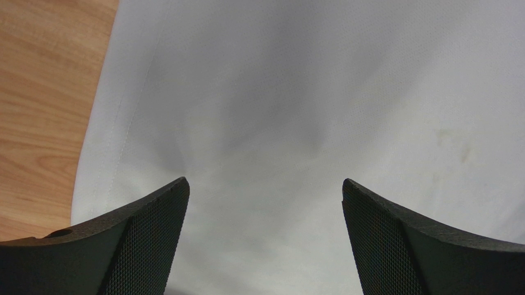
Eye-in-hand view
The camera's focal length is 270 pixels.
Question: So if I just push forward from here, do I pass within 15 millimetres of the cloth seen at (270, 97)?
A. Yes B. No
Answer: B

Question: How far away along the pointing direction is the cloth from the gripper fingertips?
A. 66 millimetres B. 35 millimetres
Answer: B

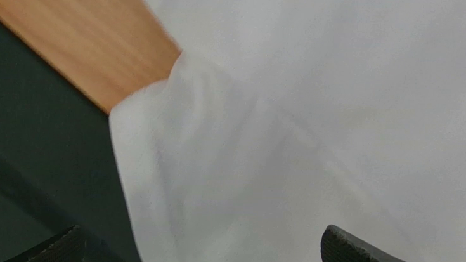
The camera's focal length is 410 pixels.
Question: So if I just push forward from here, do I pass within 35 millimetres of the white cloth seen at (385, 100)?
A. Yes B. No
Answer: B

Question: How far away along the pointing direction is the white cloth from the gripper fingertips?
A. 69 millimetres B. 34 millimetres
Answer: A

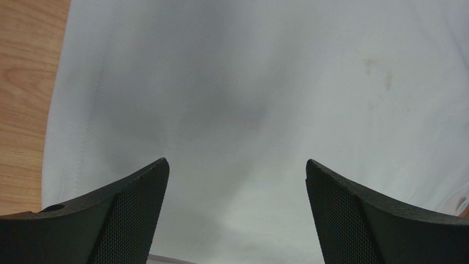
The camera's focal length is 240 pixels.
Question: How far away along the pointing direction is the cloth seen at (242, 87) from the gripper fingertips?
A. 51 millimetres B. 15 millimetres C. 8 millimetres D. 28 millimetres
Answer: A

